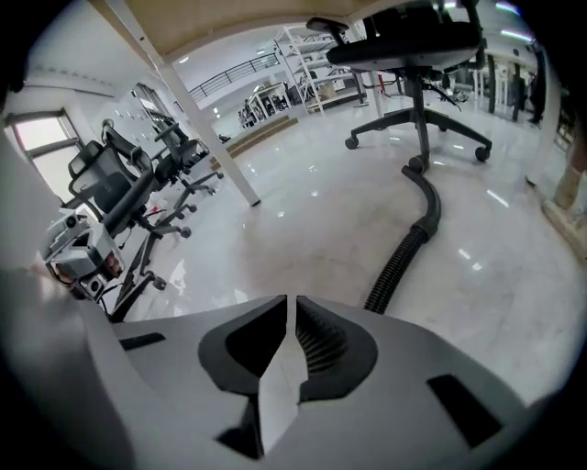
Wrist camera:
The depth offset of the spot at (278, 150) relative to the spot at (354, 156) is 61cm.
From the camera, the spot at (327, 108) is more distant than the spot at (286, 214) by 181cm.
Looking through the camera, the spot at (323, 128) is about 115cm away.
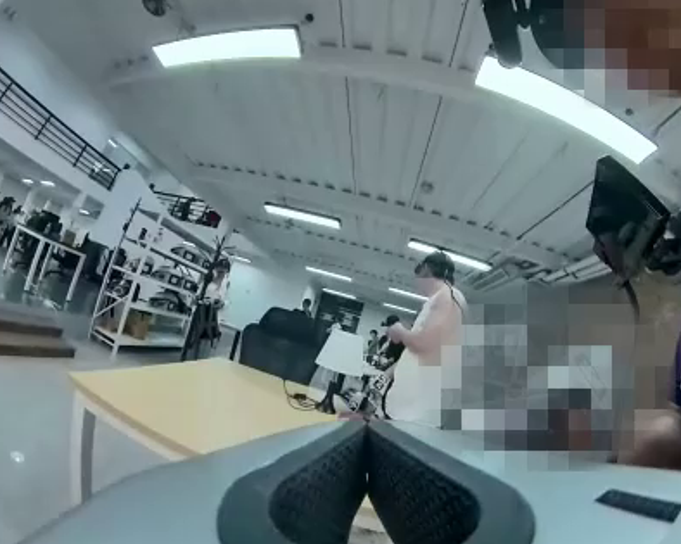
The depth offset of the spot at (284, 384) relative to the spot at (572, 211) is -83cm.
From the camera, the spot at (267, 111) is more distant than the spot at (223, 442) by 182cm.
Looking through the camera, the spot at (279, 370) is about 148cm away.
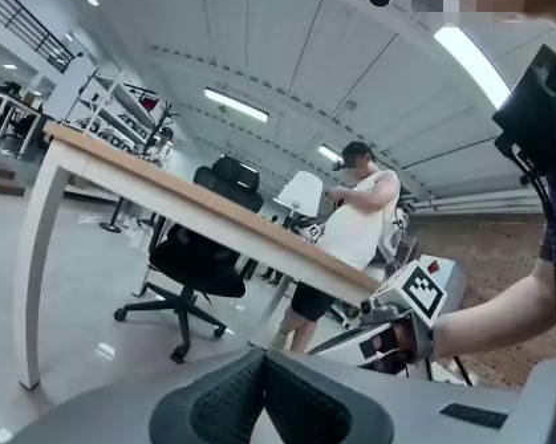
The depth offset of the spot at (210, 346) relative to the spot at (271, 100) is -194cm.
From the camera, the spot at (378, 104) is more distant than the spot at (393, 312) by 214cm.
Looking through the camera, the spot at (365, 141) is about 318cm away.
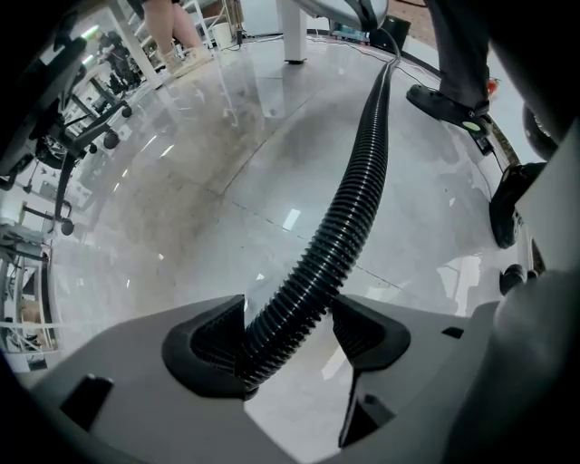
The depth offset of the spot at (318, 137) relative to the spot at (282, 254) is 4cm.
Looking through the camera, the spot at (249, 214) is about 13cm away.
